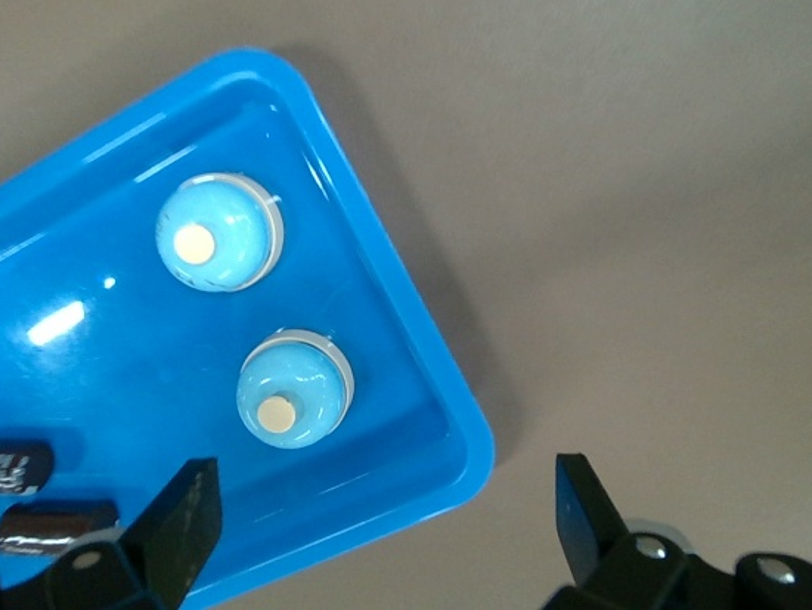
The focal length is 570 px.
With 12 o'clock as straight ahead, which is closer to the direction of the capacitor at pixel (2, 464) for a viewer in front of the camera looking back at it: 3 o'clock or 9 o'clock?
3 o'clock.

Which sideways error, right or left from the camera's view, does the gripper have when the capacitor at pixel (2, 464) is the reference?
Right.

